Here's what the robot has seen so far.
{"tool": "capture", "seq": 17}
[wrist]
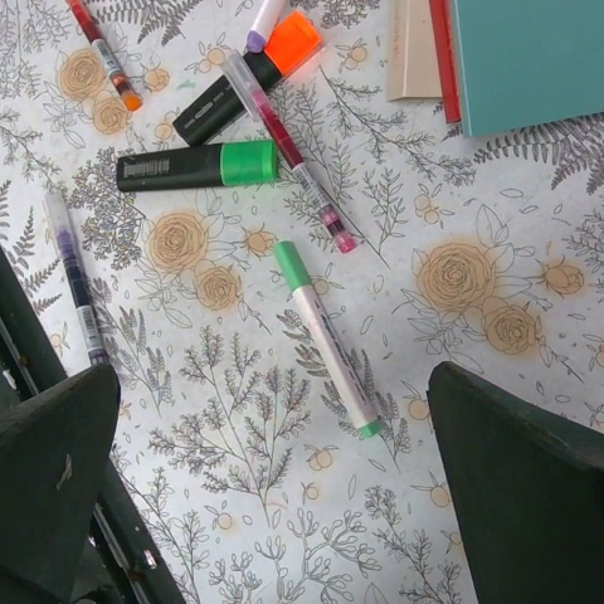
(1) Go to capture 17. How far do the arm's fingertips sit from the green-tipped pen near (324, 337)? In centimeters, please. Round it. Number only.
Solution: 16
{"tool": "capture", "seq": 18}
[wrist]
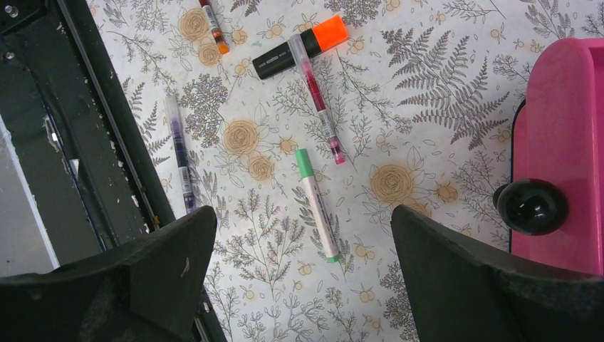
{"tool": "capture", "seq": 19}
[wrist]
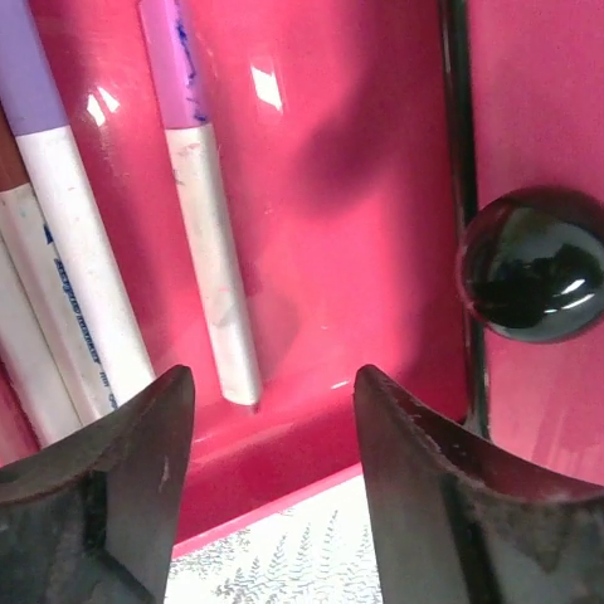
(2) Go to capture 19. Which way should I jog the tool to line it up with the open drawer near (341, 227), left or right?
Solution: right
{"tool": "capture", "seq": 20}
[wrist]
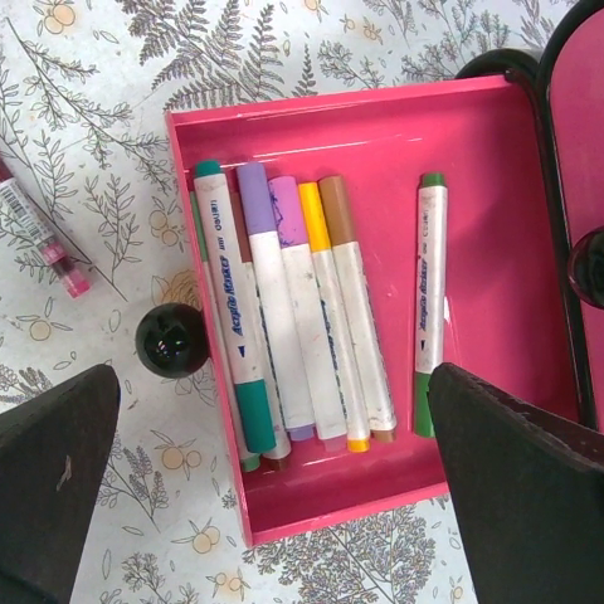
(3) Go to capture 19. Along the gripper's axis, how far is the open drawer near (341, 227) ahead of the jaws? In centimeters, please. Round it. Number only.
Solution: 5
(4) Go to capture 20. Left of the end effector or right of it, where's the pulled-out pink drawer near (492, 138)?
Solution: right
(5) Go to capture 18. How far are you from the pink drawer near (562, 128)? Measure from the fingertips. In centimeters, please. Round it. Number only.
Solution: 14
